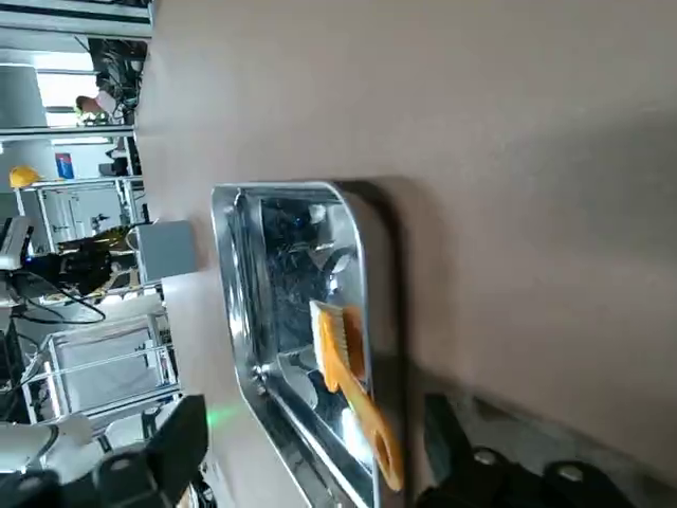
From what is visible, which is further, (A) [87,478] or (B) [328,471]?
(B) [328,471]

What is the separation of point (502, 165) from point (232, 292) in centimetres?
31.9

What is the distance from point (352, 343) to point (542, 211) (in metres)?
0.128

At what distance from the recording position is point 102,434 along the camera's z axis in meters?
1.175

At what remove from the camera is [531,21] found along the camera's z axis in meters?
0.100

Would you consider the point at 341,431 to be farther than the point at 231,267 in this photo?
No

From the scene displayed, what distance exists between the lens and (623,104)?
0.085 m

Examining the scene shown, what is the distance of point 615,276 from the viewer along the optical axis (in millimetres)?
92

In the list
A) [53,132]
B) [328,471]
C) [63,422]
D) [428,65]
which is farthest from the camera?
[53,132]

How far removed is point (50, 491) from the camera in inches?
3.66

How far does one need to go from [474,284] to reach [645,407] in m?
0.054

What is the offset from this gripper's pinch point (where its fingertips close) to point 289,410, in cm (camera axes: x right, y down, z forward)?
(-3.4, 7.5, 18.7)

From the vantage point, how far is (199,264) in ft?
2.245

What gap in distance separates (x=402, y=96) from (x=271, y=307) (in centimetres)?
23.3

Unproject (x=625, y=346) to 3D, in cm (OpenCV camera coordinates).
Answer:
(6.5, 2.1, 9.2)

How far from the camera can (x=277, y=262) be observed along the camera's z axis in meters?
0.306

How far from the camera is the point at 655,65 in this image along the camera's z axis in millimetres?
79

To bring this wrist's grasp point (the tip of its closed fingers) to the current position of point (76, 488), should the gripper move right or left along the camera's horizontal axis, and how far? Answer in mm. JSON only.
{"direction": "left", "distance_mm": 54}

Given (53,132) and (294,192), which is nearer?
(294,192)

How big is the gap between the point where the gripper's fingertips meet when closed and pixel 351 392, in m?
0.027

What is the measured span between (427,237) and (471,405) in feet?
0.199

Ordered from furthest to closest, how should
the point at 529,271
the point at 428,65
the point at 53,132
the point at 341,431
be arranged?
the point at 53,132, the point at 341,431, the point at 428,65, the point at 529,271

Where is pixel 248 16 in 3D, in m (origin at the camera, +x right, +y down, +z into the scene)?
(-0.064, -0.166, 0.283)

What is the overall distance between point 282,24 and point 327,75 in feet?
0.208

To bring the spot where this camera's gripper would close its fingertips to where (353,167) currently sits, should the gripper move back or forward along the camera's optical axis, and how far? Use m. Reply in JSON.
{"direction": "forward", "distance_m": 0.032}

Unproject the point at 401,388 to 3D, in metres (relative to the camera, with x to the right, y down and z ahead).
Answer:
(0.027, 0.058, 0.179)

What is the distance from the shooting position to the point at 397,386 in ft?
0.574
